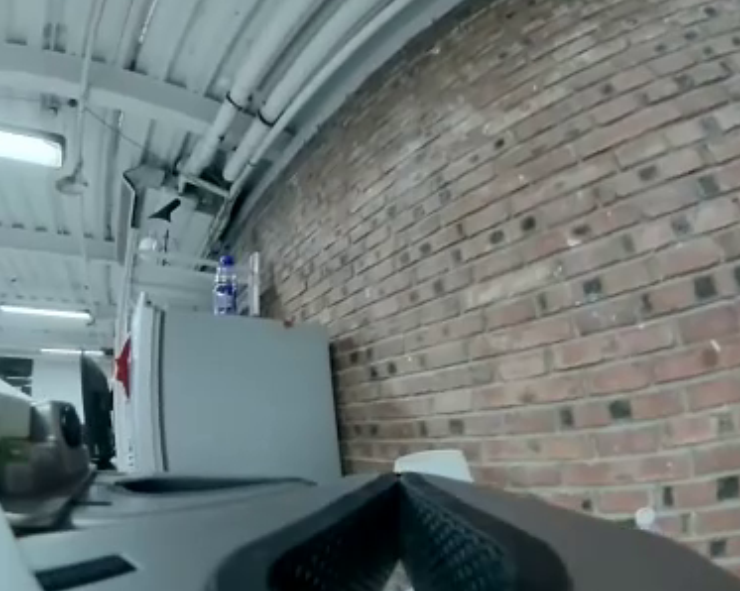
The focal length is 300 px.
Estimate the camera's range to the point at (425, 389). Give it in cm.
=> 73.6 cm
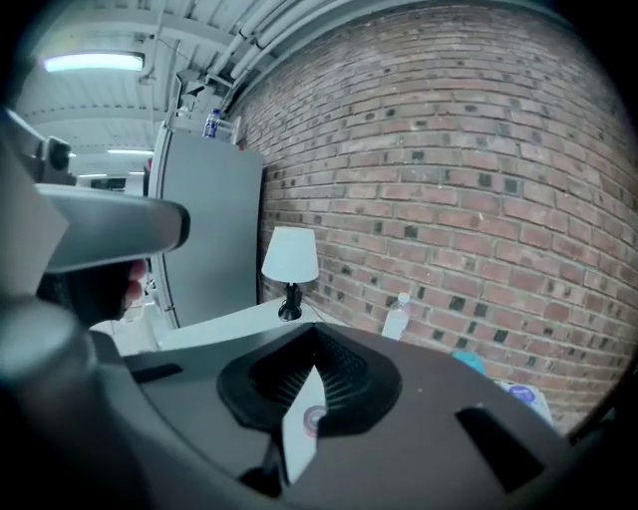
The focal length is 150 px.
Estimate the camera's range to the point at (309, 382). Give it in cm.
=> 31.6 cm
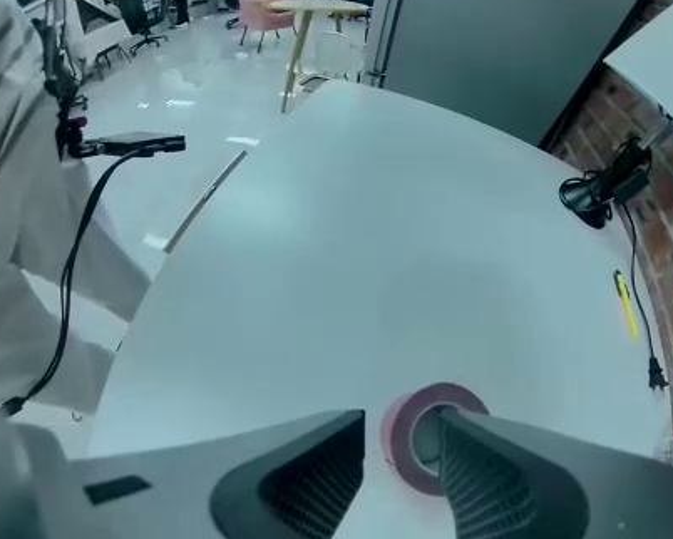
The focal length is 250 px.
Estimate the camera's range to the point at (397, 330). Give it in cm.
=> 18.9 cm
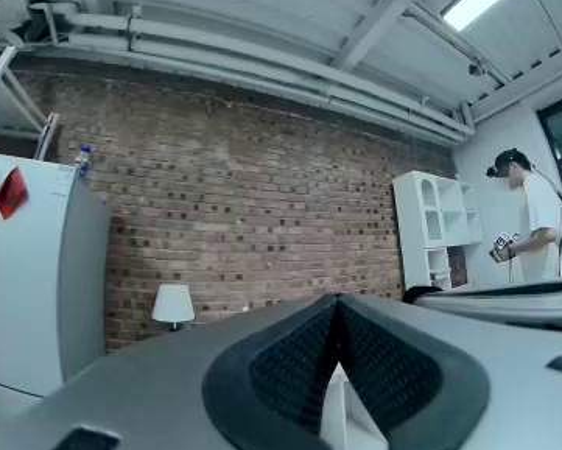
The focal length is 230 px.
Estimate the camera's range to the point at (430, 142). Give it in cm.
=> 229.0 cm
